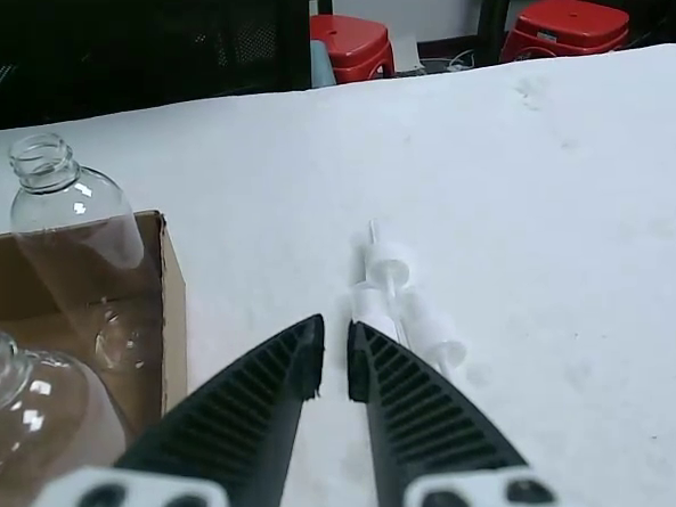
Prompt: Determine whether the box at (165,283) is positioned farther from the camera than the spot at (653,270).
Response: No

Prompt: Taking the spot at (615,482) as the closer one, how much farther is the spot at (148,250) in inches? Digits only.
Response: 2.0

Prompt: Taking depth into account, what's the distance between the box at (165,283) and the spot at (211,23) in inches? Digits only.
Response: 17.6

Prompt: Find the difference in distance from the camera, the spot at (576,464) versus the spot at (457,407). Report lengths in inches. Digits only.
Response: 4.4

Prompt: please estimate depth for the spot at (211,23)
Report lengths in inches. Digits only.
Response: 23.0

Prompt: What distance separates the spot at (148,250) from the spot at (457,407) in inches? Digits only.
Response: 7.8

